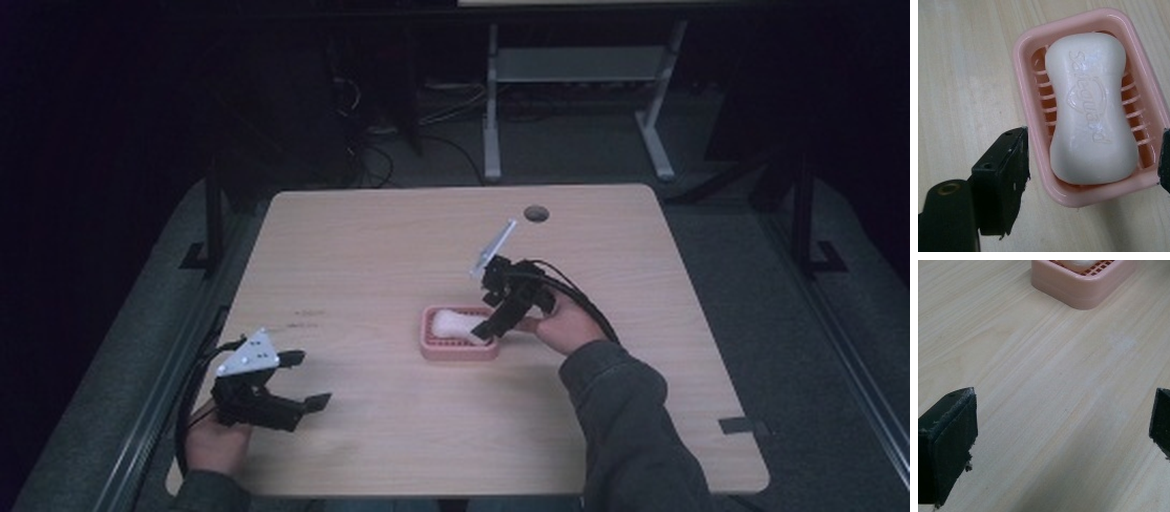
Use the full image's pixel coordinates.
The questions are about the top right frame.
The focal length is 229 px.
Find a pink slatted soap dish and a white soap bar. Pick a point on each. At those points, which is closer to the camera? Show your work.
Pink slatted soap dish: at (1030, 52), depth: about 15.5 cm
White soap bar: at (1091, 107), depth: about 12.7 cm
Depths: 12.7 < 15.5
Closer to the camera: white soap bar
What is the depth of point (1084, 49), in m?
0.134
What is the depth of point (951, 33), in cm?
20.0
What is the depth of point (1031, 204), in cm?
16.4
